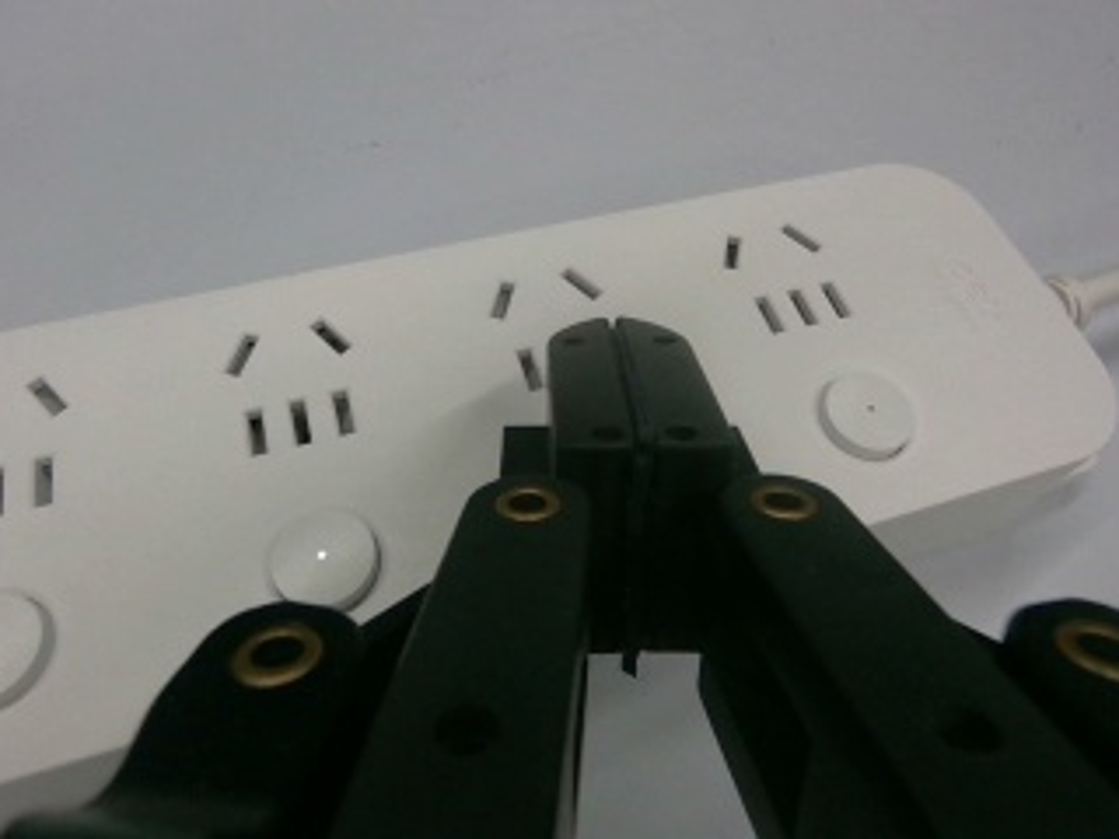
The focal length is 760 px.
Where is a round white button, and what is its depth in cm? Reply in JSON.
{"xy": [323, 557], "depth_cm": 10.2}
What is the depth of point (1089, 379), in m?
0.125
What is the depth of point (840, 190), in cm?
14.4
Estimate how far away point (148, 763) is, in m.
0.051
